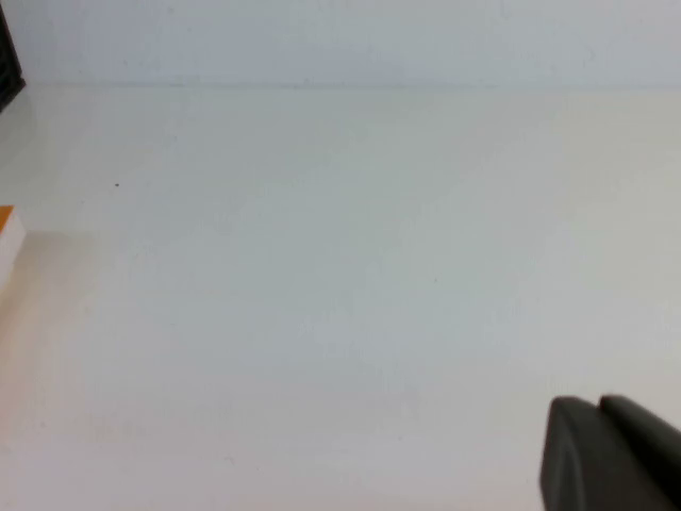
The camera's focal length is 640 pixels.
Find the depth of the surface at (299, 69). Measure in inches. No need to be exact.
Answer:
22
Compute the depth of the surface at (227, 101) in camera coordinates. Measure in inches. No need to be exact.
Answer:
22
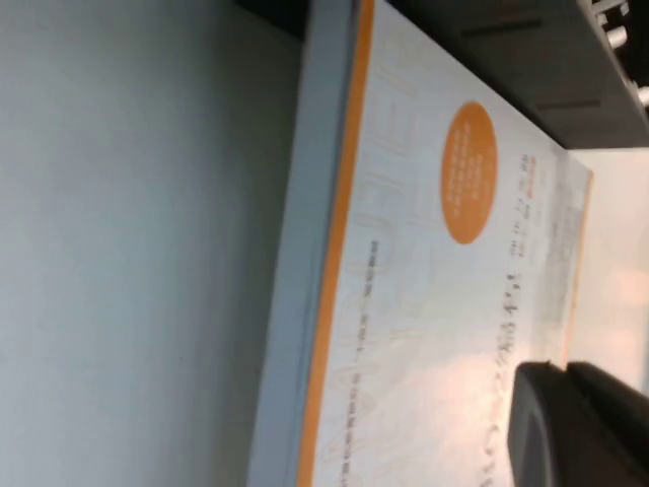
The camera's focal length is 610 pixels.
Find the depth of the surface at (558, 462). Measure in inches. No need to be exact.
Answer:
3
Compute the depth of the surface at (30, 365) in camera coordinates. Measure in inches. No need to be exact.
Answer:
6
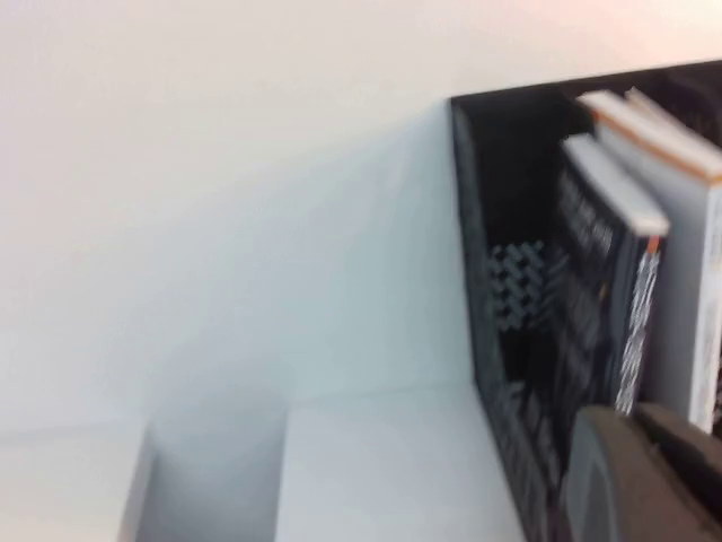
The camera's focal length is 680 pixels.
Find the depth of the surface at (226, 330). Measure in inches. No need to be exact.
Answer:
24
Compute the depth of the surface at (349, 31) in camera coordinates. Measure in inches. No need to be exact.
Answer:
20
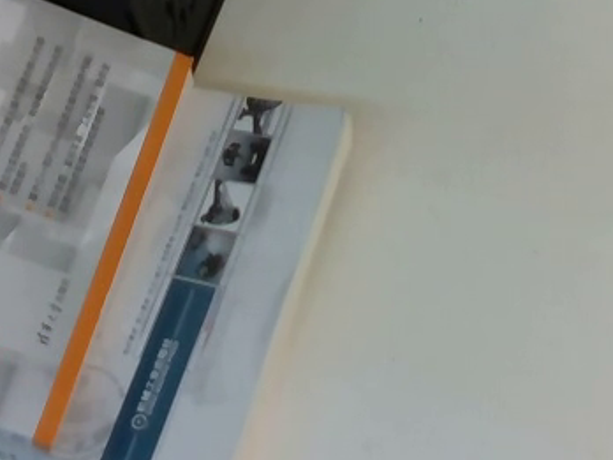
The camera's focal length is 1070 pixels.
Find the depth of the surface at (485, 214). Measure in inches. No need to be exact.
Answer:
19
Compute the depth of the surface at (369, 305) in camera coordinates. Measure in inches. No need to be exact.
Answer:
19
